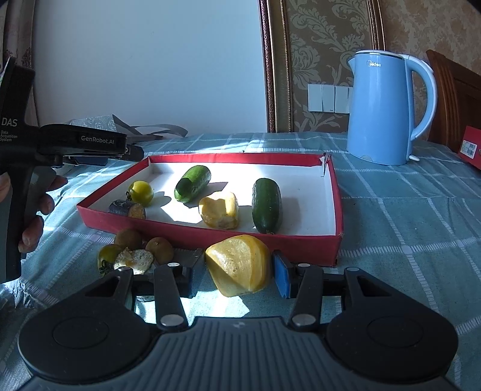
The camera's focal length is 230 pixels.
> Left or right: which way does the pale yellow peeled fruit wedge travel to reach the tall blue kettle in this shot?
right
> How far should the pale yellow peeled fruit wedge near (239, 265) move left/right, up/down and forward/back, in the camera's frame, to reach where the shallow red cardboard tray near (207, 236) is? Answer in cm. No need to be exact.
3 left / 1 up / 7 forward
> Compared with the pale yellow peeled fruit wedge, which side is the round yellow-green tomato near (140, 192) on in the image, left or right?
left
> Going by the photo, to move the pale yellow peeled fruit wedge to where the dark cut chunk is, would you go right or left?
left
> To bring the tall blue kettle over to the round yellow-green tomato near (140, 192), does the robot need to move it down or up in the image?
down
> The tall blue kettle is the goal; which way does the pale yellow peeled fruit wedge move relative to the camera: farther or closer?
farther
